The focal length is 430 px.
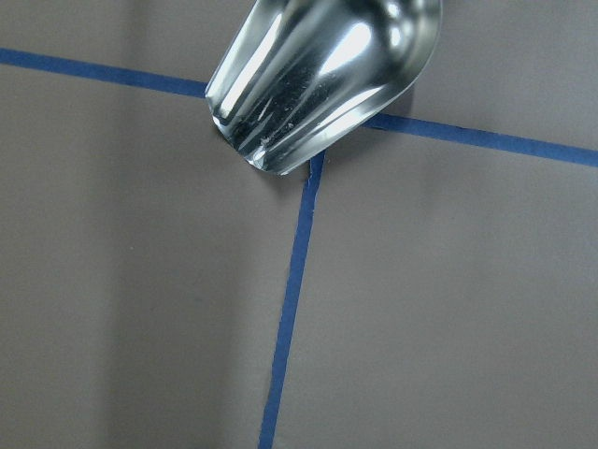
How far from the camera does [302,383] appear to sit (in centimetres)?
30.7

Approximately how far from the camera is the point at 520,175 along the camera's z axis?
11.31 inches

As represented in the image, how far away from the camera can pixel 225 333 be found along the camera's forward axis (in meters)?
0.30

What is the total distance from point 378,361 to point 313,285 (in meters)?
0.07

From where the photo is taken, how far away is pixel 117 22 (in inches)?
11.04

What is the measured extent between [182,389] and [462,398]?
20.0cm

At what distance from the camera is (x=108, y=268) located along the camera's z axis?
30.0 cm

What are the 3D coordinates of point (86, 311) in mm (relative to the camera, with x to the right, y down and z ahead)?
(-150, 63, 304)

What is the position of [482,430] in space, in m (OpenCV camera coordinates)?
(0.132, 0.149, 0.309)

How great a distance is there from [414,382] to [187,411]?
16.4 cm

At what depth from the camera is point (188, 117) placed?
287mm

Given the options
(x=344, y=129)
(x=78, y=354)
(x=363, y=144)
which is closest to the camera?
(x=344, y=129)

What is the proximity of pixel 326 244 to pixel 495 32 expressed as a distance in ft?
0.58

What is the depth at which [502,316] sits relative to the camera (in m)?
0.30

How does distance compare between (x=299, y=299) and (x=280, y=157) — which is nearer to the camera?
(x=280, y=157)

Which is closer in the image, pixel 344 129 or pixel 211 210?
pixel 344 129

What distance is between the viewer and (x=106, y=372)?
1.014 feet

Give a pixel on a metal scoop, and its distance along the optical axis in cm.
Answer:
[318,80], 26.1 cm
